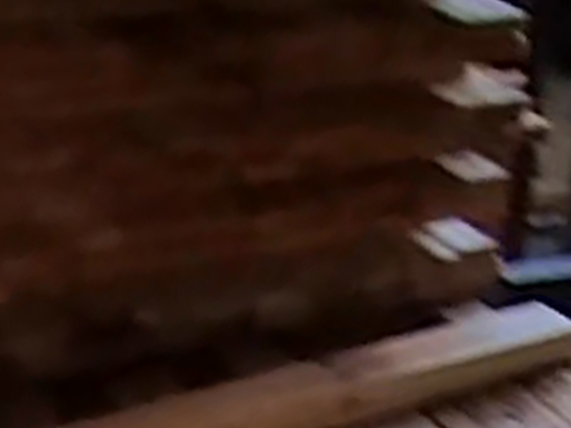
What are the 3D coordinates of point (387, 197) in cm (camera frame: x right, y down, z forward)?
(7.1, -1.2, 87.6)

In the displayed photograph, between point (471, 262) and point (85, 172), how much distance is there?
323mm

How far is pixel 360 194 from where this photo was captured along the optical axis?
2.811 feet

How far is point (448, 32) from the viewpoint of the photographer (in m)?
0.868

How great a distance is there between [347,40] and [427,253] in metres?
0.185

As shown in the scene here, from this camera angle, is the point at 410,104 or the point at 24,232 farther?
the point at 410,104

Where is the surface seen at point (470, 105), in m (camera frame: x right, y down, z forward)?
(0.133, -0.078, 0.906)

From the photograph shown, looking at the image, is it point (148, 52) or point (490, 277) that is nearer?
point (148, 52)

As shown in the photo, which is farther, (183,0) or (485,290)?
(485,290)

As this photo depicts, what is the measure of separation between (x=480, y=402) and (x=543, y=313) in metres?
0.096

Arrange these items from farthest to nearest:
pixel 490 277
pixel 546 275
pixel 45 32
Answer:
pixel 546 275
pixel 490 277
pixel 45 32

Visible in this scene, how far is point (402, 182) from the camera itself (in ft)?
2.879

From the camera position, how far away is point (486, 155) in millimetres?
917

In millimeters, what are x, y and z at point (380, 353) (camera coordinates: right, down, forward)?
(60, 89, 798)

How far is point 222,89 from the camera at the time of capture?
0.799 m

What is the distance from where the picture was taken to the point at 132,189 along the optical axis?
78.1 centimetres

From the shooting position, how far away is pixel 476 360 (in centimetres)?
82.0

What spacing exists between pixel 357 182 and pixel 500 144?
12.7 cm

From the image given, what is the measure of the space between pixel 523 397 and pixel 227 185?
23.9cm

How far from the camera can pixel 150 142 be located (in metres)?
0.779

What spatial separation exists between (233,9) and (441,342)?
257 mm

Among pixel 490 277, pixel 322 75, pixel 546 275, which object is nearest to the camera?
pixel 322 75

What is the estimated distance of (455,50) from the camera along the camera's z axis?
0.881m
